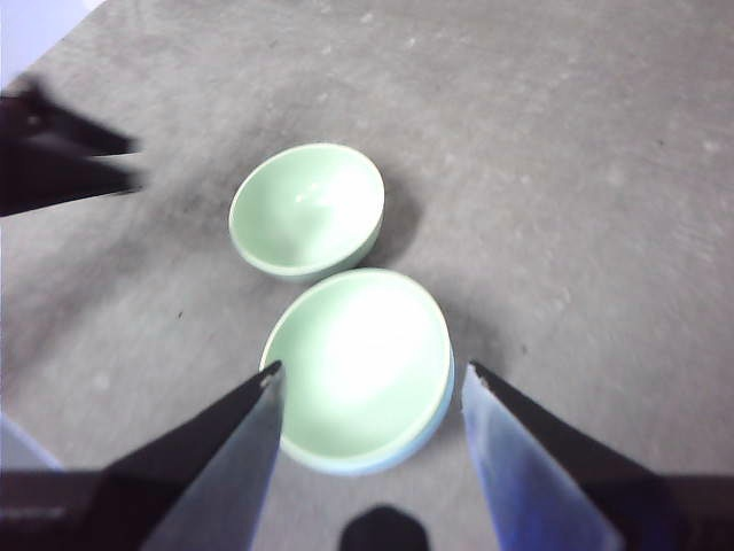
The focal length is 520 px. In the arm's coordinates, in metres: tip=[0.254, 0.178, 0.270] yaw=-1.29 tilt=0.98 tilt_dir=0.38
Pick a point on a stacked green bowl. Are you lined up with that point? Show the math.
Stacked green bowl: pixel (362, 367)
Where the gripper would land, going straight down: (429, 533)
Gap right in the image ≈ -0.042 m
Gap up in the image ≈ 0.109 m
Image right, in the arm's axes = (cos(yaw), sin(yaw)) = (cos(-1.29), sin(-1.29)) = (0.277, -0.961)
Image up, in the arm's axes = (-sin(yaw), cos(yaw)) = (0.961, 0.277)
Move = gap right × image right + gap up × image up = -0.042 × (0.277, -0.961) + 0.109 × (0.961, 0.277) = (0.093, 0.071) m
Goal = tip + move = (0.254, 0.178) + (0.093, 0.071) = (0.347, 0.249) m
Length of the move = √(0.093² + 0.071²) = 0.117 m
Lined up (within 0.02 m)? 0.117 ≥ 0.02, so no
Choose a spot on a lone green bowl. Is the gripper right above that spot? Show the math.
Lone green bowl: pixel (307, 207)
Where the gripper would land, going straight down: (429, 533)
Gap right in the image ≈ -0.100 m
Gap up in the image ≈ 0.281 m
Image right, in the arm's axes = (cos(yaw), sin(yaw)) = (cos(-1.29), sin(-1.29)) = (0.277, -0.961)
Image up, in the arm's axes = (-sin(yaw), cos(yaw)) = (0.961, 0.277)
Move = gap right × image right + gap up × image up = -0.100 × (0.277, -0.961) + 0.281 × (0.961, 0.277) = (0.242, 0.174) m
Goal = tip + move = (0.254, 0.178) + (0.242, 0.174) = (0.496, 0.352) m
Length of the move = √(0.242² + 0.174²) = 0.298 m
Lined up (within 0.02 m)? 0.298 ≥ 0.02, so no
